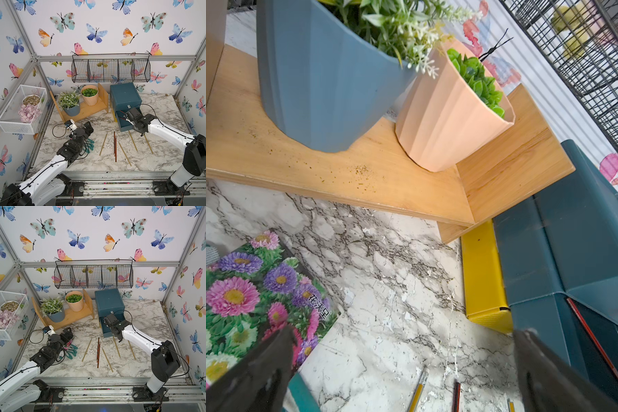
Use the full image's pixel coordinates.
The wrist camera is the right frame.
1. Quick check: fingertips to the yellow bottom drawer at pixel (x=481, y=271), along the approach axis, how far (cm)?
22.3
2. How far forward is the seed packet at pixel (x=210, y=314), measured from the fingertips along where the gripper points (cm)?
6.2
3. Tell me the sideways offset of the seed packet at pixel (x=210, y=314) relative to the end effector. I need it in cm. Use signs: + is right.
-14.6
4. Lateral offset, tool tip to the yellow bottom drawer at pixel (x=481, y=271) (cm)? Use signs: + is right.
12.8
